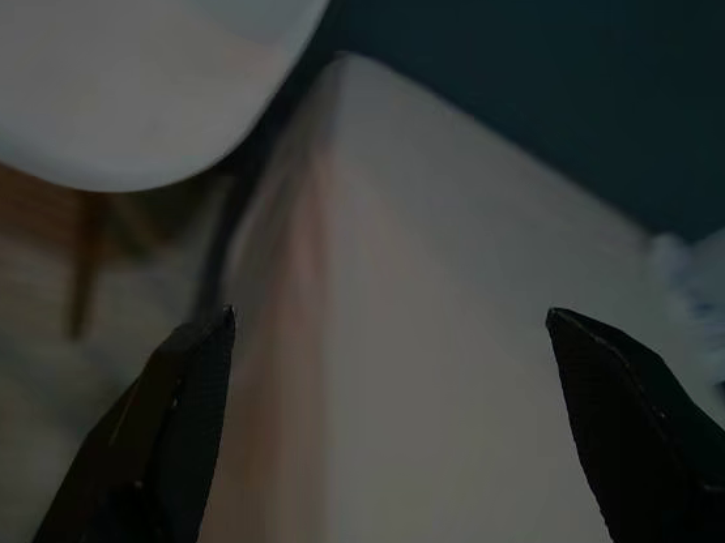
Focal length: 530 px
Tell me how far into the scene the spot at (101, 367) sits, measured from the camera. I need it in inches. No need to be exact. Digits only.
30
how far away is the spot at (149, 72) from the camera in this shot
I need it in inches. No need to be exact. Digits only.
18
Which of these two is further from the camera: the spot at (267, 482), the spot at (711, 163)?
spot at (711, 163)
